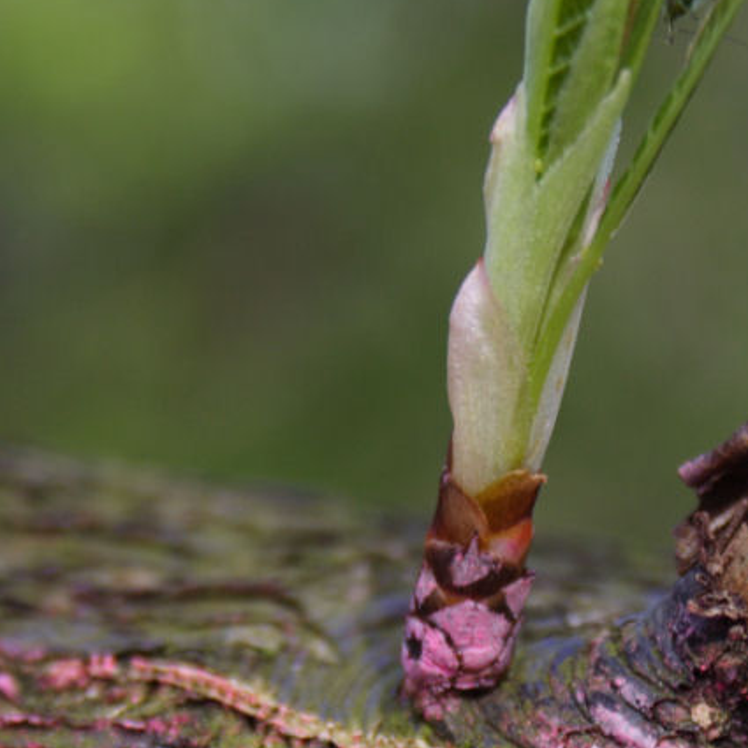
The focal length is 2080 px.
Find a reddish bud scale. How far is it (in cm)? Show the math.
Position in the image: (469, 592)
Opposite edges: (430, 718), (500, 477)
Size in pixels = sqrt((500 - 430)^2 + (718 - 477)^2) = 251 px
True size ≈ 1.3 cm
Distance = focal length * true size / size in pixels = 2080 * 1.3 / 251 = 10.8 cm
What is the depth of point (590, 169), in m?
0.095
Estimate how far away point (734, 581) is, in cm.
10.1
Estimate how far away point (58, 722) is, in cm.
11.1
